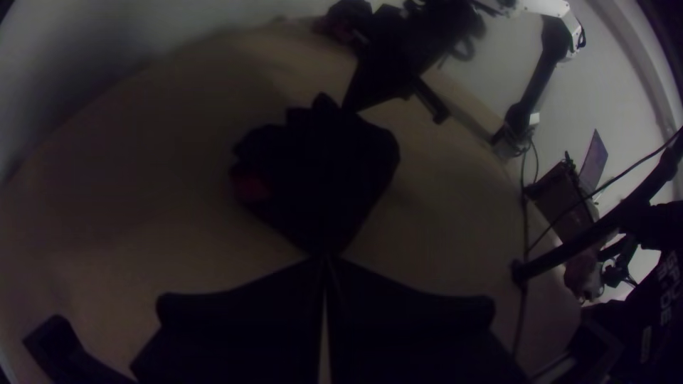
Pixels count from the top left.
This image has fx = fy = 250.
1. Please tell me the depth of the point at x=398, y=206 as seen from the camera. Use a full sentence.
The point at x=398, y=206 sits 0.303 metres from the camera.
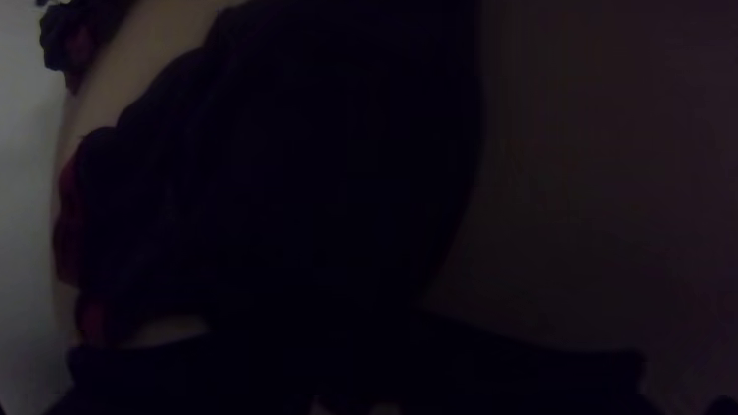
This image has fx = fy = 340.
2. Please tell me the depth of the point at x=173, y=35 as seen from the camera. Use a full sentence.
The point at x=173, y=35 sits 0.231 metres from the camera.
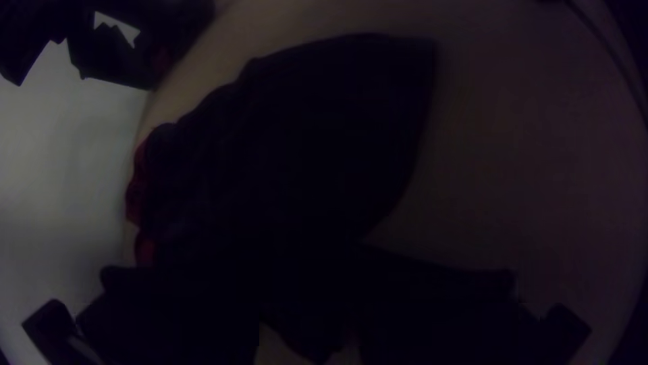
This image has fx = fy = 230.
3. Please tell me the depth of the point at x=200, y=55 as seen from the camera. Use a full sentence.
The point at x=200, y=55 sits 0.277 metres from the camera.
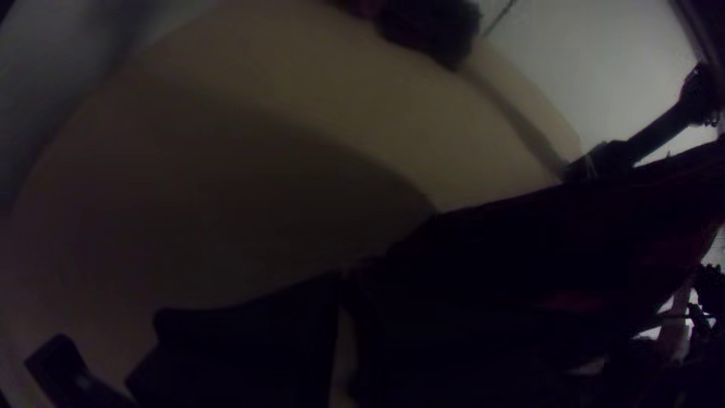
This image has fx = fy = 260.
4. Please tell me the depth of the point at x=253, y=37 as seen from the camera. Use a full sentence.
The point at x=253, y=37 sits 0.259 metres from the camera.
